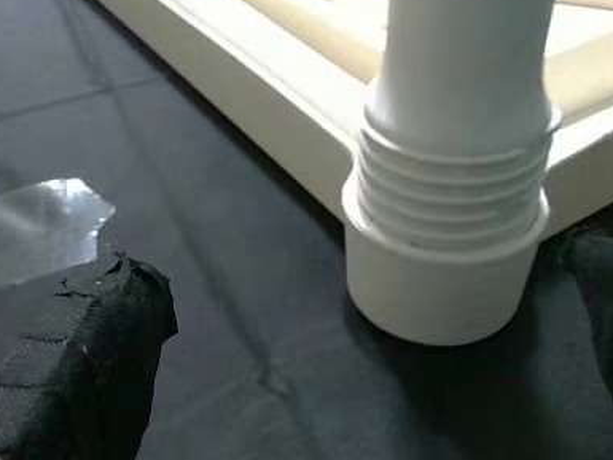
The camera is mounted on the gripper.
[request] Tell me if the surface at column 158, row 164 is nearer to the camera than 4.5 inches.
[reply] no
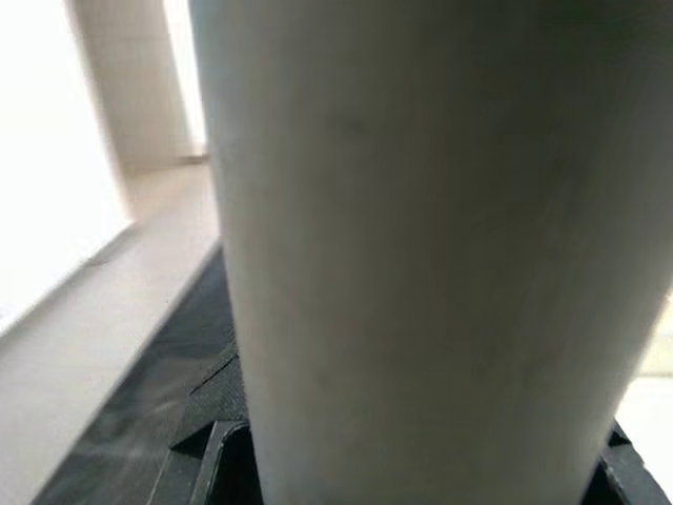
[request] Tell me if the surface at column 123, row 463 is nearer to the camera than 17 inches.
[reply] yes
